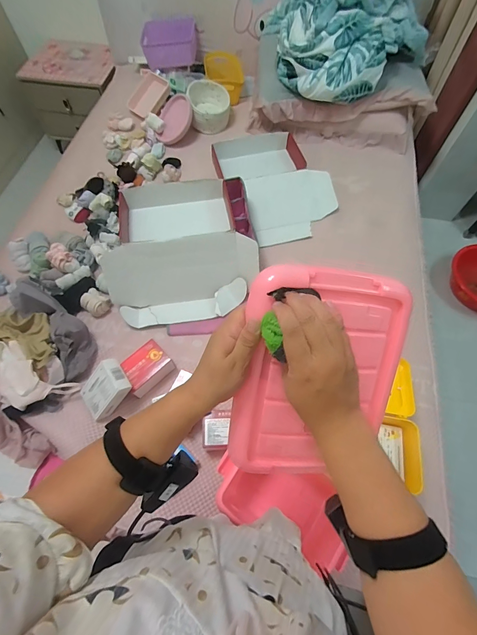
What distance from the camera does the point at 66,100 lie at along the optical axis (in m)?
1.901

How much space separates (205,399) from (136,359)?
0.626 meters

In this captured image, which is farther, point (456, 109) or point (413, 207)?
point (456, 109)

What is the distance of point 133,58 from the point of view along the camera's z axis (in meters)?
1.695

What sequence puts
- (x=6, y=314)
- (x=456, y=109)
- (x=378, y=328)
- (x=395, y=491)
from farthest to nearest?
(x=456, y=109)
(x=6, y=314)
(x=378, y=328)
(x=395, y=491)

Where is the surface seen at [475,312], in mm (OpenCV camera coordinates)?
(1262, -27, 1674)

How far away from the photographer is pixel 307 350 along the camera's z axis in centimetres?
28.5

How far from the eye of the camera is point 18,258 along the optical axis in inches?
42.90

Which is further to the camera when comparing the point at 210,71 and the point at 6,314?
the point at 210,71

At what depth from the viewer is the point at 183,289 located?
3.322 feet

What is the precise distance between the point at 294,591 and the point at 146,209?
106.5 cm

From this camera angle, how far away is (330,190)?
47.48 inches

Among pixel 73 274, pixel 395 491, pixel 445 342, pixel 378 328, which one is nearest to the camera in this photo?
pixel 395 491

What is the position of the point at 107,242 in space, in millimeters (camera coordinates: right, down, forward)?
(-476, -274, 1144)

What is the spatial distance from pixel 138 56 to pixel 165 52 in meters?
0.257

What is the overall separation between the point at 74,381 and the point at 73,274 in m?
0.365

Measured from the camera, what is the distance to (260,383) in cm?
35.0

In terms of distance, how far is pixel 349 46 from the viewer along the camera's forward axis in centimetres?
118.6

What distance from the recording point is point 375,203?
122.3 cm

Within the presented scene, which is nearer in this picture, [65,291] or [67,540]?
[67,540]

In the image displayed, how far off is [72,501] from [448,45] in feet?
6.699

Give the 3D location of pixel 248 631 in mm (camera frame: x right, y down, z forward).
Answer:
(8, 268, 267)

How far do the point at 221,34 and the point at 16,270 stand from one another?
1541mm
